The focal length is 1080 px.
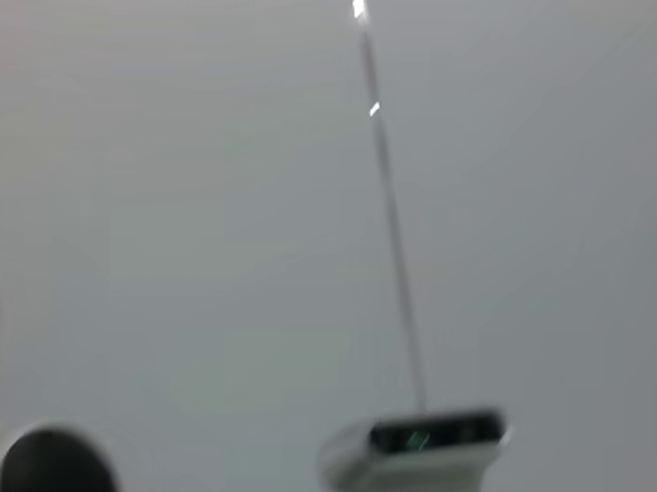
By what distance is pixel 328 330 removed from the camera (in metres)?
0.825

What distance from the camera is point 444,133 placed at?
34.31 inches

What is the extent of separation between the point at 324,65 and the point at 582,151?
0.218m

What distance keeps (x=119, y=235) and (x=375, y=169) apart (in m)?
0.204

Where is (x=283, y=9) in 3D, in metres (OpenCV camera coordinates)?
(-0.035, -0.187, 0.876)

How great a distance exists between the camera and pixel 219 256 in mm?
827

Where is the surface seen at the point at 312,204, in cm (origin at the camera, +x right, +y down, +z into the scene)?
(-1.3, -3.2, 84.5)

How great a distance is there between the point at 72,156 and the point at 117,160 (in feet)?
0.108

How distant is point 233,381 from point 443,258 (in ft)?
0.625

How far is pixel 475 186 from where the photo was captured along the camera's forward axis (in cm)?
86.4

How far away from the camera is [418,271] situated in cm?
84.6

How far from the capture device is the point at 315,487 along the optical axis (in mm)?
798

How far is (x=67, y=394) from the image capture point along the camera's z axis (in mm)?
791

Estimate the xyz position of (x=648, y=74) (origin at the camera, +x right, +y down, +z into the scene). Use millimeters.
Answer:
(262, -140, 894)

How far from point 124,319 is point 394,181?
0.773ft

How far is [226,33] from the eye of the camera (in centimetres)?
86.6

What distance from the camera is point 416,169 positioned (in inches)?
33.99

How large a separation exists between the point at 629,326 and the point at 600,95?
190 millimetres
